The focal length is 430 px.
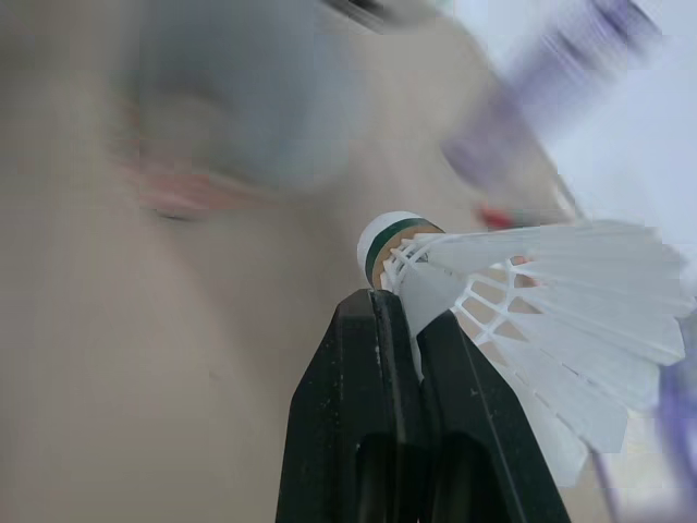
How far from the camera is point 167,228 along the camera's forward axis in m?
0.231

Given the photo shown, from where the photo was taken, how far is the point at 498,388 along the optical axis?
0.063 m

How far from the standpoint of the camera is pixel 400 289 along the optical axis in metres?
0.085

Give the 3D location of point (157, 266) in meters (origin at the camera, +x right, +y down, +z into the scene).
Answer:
(-0.098, 0.001, 0.218)

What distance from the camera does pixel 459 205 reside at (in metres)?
0.416

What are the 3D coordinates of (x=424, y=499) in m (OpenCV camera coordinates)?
(0.011, 0.034, 0.061)

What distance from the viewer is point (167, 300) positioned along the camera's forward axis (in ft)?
0.697

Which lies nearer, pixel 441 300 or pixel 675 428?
pixel 441 300

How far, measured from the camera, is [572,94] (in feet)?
1.243

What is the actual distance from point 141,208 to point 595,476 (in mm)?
382

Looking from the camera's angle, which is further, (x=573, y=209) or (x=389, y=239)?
(x=573, y=209)

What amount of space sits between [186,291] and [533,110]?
358 mm

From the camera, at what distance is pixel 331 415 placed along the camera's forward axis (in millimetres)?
60

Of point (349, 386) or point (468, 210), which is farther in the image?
point (468, 210)

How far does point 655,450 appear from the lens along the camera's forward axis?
12.36 inches

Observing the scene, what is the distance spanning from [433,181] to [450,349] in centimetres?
36.2

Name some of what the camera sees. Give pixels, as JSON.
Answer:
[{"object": "shuttlecock", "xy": [523, 295]}]

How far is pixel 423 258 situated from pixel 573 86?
361mm
